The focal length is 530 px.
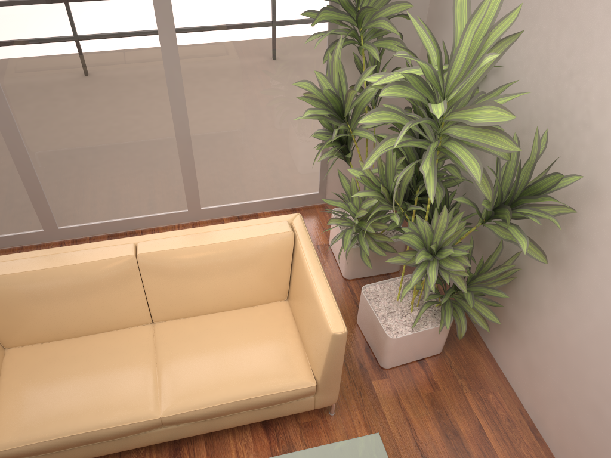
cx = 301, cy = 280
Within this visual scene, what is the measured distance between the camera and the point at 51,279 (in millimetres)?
2526

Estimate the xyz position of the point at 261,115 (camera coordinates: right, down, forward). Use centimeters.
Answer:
(-27, -111, 355)

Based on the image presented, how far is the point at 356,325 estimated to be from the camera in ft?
11.1

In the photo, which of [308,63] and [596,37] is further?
[308,63]

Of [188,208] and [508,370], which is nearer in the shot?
[508,370]

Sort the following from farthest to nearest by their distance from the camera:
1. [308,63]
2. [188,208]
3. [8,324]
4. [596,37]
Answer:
[188,208]
[308,63]
[8,324]
[596,37]

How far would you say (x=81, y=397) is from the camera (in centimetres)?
250

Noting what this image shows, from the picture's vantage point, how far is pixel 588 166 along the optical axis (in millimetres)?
2235

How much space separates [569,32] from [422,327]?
5.25 ft

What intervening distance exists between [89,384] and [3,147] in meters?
1.72

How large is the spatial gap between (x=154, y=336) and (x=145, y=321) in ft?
0.31

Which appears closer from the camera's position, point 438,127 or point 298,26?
point 438,127

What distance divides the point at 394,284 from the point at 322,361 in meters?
0.94

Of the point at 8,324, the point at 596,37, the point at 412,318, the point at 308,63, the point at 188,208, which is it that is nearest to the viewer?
the point at 596,37

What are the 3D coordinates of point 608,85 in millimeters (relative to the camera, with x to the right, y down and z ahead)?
(1203, -763, 2064)

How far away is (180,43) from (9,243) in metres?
1.90

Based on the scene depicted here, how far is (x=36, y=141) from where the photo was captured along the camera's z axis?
3287 millimetres

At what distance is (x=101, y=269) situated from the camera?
2.57 m

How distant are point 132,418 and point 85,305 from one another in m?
0.63

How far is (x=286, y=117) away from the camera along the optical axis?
3601 millimetres

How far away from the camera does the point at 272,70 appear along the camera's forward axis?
3342 millimetres

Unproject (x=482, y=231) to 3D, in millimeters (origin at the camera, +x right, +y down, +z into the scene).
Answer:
(1074, -292, 3130)

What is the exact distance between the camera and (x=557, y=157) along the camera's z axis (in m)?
2.41
